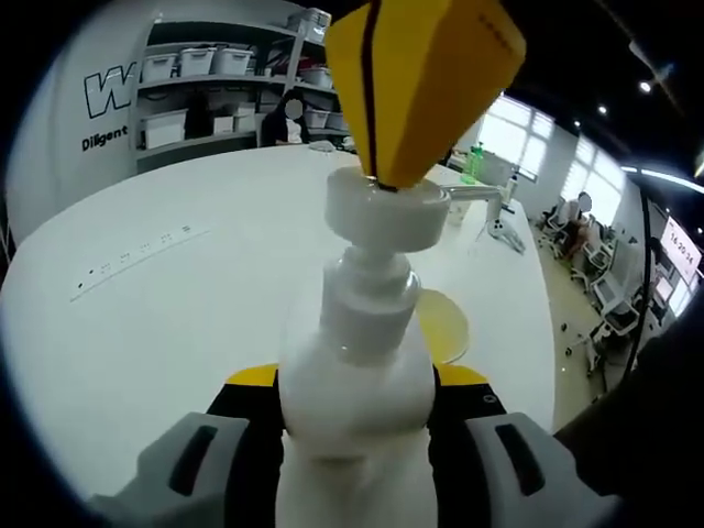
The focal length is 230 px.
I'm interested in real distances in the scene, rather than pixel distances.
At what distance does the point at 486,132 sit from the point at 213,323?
5755mm

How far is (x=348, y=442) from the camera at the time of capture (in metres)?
0.07

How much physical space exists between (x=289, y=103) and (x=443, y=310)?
245.5 centimetres

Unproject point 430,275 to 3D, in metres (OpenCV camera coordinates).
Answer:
(0.119, 0.017, 0.368)

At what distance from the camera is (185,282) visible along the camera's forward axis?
247mm

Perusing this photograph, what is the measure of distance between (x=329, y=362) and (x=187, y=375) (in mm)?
187

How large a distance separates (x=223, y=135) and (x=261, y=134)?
446 mm

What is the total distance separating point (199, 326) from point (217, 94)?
2.86 meters

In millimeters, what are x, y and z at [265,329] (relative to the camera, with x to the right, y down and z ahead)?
(-98, 69, 229)

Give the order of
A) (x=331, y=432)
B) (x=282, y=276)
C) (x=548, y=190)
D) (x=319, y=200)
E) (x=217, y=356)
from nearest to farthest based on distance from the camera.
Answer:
(x=331, y=432), (x=217, y=356), (x=282, y=276), (x=319, y=200), (x=548, y=190)

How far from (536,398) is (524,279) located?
306mm

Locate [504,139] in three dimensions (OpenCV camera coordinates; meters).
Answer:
(3.232, -2.781, 3.834)

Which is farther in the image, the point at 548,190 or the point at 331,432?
the point at 548,190

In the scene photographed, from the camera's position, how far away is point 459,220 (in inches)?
22.32

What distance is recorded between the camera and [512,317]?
1.040ft

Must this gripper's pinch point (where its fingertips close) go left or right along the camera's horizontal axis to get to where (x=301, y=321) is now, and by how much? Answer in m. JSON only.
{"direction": "left", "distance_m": 0.020}

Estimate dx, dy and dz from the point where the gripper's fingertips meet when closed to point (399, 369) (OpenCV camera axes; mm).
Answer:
(18, -12, -44)

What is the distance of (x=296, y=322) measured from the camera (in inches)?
3.58

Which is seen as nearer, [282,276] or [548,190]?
[282,276]

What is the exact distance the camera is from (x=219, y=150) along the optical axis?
2.04m

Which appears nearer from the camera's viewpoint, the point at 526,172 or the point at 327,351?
the point at 327,351

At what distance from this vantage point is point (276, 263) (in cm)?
31.8

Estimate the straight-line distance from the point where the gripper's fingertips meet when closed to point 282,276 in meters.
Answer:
0.20

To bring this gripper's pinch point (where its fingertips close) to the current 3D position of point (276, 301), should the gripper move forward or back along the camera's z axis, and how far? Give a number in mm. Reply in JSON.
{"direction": "forward", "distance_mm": 139}

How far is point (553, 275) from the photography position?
2334 millimetres

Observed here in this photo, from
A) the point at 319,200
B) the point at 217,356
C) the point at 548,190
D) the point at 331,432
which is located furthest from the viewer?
the point at 548,190

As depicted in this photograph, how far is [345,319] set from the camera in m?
0.07
